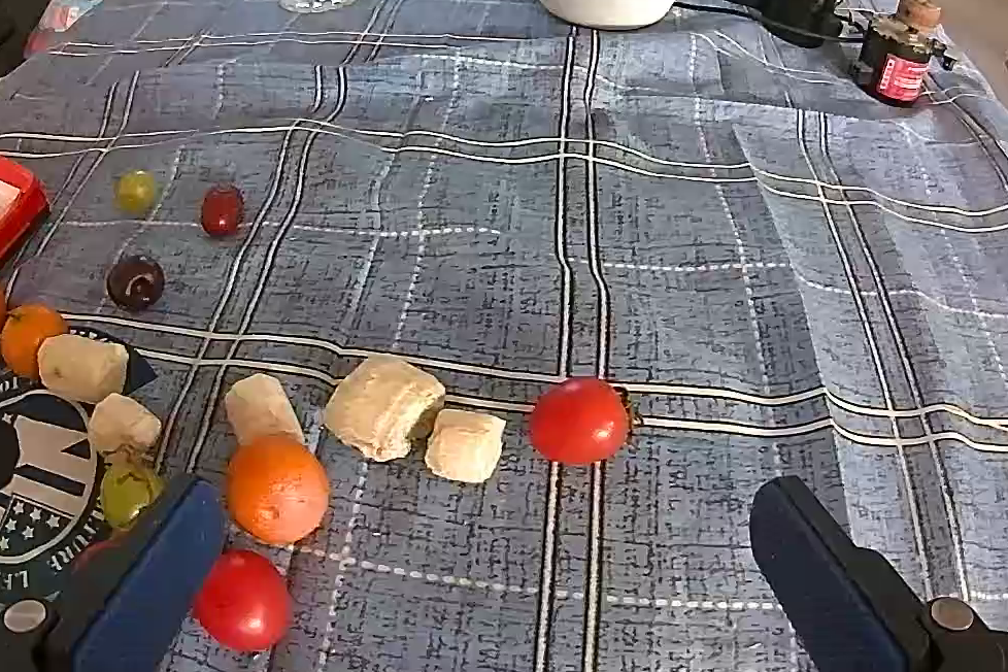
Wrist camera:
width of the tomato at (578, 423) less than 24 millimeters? No.
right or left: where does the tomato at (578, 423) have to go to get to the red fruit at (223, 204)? left
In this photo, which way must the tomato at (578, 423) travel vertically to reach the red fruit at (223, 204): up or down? up
